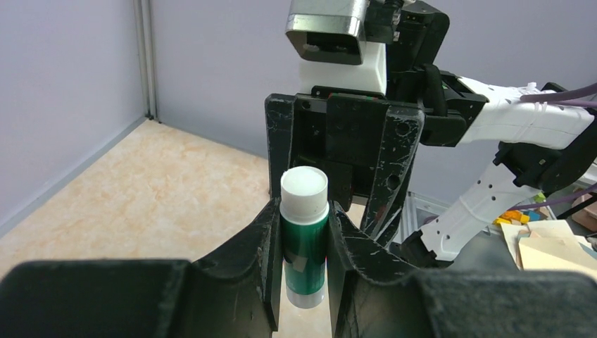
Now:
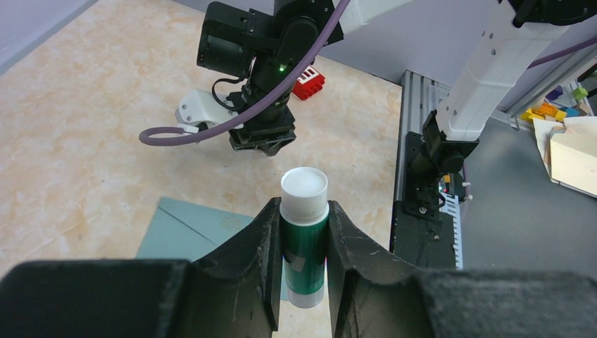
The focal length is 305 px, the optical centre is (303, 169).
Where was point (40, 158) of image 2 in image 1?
hidden
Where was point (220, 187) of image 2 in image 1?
hidden
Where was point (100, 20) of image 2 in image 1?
[126, 152]
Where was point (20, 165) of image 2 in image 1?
hidden
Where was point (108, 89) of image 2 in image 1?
[129, 214]
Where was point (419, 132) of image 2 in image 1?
[401, 241]
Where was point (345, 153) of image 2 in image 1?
hidden
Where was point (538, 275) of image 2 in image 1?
on the gripper
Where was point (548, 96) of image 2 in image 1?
hidden
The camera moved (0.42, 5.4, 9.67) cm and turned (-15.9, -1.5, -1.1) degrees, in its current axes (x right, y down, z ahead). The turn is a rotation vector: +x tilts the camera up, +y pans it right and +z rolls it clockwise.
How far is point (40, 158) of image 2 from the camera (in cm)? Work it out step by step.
In image 1: hidden, so can't triangulate
Depth ≈ 44.5 cm
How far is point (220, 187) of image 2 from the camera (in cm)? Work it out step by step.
In image 1: hidden, so can't triangulate
Depth ≈ 49.2 cm
